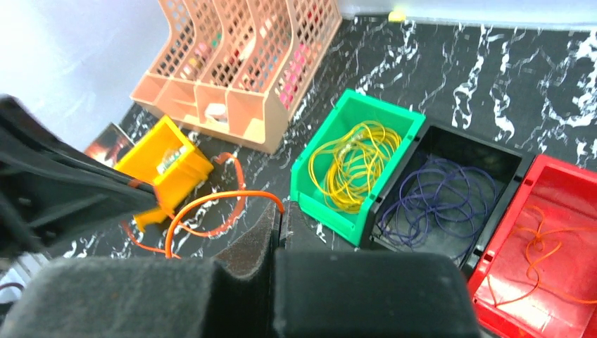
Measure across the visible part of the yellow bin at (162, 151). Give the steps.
True size ≈ 13.5 cm
Edges: (130, 150), (182, 201)
Apparent size = √((182 - 130)² + (201 - 150)²) = 73 px
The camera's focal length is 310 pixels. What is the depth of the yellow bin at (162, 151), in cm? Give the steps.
Depth = focal length · true size / apparent size = 310 · 13.5 / 73 = 57.3 cm
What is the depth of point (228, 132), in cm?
54.5
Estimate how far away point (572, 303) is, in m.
0.32
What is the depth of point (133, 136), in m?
0.71
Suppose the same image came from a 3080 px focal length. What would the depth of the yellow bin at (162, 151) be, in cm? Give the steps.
Depth = focal length · true size / apparent size = 3080 · 13.5 / 73 = 569.6 cm
